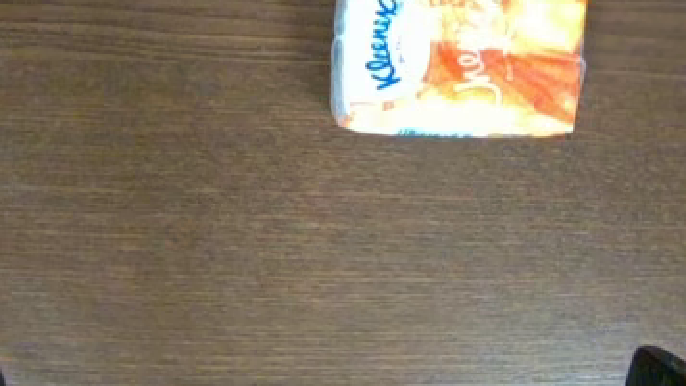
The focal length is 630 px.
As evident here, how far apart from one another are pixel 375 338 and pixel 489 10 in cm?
11.7

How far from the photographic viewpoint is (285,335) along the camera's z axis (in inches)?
8.70

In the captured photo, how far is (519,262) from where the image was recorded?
22.6cm

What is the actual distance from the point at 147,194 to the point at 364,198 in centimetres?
7.4

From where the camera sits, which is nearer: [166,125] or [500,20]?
[500,20]

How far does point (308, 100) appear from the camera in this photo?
211 mm

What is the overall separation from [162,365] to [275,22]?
125 millimetres

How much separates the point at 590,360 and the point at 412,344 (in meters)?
0.067

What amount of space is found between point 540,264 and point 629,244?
33 millimetres

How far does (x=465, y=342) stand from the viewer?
22.8cm

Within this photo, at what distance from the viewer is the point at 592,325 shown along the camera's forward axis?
23.1cm

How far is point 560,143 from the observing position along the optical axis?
0.221m

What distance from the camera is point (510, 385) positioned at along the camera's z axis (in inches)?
9.11

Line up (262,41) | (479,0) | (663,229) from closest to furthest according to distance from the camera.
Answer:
(479,0)
(262,41)
(663,229)

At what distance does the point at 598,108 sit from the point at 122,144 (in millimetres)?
165

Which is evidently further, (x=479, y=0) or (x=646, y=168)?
(x=646, y=168)

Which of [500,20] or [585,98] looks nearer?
[500,20]

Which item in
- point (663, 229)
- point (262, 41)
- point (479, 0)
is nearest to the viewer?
point (479, 0)

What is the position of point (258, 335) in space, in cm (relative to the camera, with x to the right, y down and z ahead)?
(-3.0, 5.0, 22.0)

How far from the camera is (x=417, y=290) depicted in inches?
8.80

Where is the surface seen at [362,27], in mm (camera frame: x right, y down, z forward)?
(6, -50, 186)

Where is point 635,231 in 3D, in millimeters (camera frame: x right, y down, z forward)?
(105, 14, 228)

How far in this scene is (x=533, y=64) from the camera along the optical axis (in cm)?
19.1
